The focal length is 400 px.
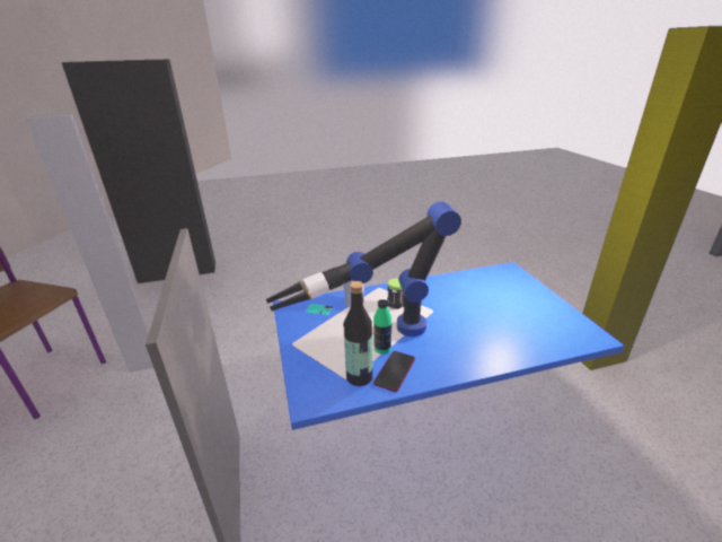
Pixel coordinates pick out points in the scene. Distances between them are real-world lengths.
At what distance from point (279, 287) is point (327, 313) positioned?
1.500 meters

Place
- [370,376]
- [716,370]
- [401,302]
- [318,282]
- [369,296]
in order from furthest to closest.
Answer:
[716,370]
[369,296]
[401,302]
[318,282]
[370,376]

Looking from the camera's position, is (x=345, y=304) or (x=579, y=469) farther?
(x=579, y=469)

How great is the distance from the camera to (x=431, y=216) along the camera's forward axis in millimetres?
1125

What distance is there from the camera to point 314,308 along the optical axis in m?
1.417

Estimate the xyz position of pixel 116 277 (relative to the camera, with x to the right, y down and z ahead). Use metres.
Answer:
(-1.132, 0.029, 1.846)

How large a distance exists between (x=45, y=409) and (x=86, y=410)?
20.1cm

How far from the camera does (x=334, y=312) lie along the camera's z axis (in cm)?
139.8

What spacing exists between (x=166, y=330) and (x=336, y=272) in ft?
1.658

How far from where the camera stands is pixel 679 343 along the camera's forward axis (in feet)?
7.216

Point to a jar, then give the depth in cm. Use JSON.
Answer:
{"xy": [395, 295], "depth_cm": 136.4}

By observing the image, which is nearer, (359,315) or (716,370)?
(359,315)

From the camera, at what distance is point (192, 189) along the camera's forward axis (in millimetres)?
2697

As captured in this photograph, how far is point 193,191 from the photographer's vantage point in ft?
8.876

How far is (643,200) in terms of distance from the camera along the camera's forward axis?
63.43 inches

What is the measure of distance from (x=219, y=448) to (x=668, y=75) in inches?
79.32

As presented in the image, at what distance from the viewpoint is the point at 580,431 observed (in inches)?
67.55

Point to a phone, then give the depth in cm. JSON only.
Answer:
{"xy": [394, 372], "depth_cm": 112.2}

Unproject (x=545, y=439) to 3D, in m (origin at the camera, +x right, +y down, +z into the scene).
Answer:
(0.780, 0.714, 1.685)

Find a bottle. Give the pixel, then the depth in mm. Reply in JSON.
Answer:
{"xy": [382, 329], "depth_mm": 1149}
